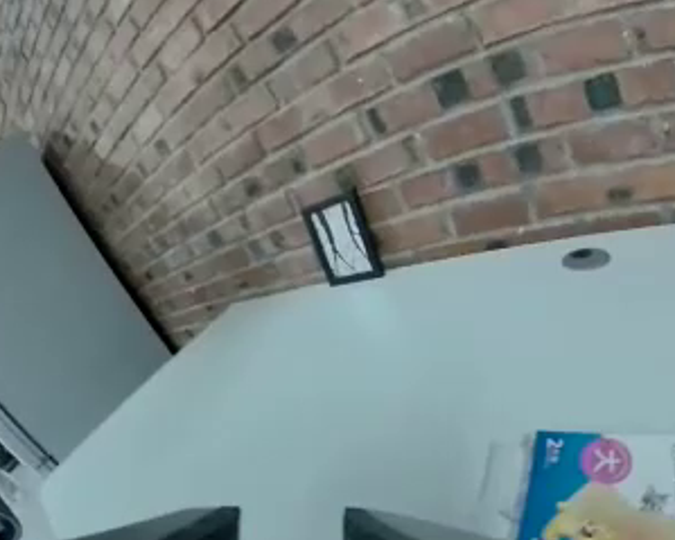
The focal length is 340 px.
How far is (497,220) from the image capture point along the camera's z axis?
501 millimetres

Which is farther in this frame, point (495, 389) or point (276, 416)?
point (276, 416)

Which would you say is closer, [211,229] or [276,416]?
[276,416]

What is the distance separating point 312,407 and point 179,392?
0.31 m

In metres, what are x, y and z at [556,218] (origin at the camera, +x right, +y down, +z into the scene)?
(0.307, -0.082, 0.461)

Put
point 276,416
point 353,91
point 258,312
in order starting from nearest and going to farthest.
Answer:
point 276,416, point 353,91, point 258,312

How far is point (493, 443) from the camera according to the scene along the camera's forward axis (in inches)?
8.89

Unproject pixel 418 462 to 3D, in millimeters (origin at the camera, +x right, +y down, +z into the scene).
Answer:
(67, 144, 236)

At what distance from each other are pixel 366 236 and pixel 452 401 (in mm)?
345

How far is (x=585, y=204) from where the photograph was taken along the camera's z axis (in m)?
0.43

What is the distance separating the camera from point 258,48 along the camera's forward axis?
0.52 m

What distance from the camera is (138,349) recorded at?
94.0 centimetres

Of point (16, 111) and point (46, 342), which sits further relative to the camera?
point (16, 111)

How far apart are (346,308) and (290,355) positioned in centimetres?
12.2

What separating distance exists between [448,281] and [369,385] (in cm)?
21.1

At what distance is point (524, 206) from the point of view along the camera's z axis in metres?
0.47

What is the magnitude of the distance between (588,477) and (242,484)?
11.19 inches

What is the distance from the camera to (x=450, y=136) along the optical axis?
0.48 meters

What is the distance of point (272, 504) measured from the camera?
243 mm

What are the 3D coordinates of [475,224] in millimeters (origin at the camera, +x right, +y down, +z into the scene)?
(207, -72, 519)

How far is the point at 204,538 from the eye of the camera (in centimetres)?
6.9

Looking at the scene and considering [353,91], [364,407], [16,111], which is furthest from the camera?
[16,111]

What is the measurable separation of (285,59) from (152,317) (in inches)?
37.44
